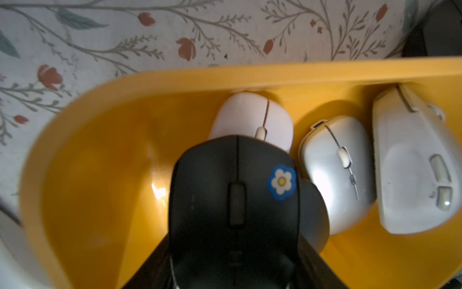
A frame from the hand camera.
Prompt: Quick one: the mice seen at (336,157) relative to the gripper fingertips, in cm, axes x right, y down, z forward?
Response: (7.3, -4.2, 1.7)

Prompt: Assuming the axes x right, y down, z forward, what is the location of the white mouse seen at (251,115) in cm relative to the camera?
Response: (1.2, -1.5, 9.3)

